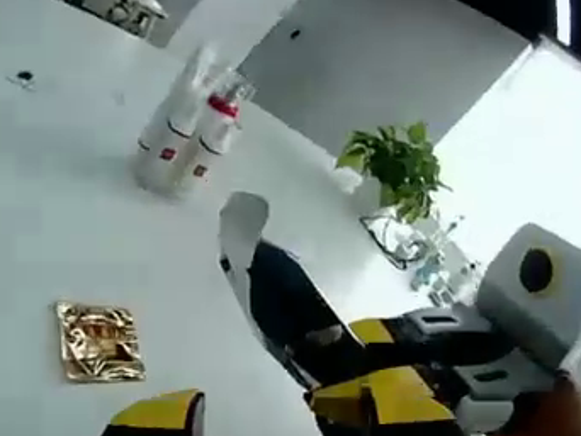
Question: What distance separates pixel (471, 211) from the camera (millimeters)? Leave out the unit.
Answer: 2349

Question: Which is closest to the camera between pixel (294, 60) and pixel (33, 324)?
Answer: pixel (33, 324)

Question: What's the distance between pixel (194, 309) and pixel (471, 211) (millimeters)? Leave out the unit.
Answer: 2463

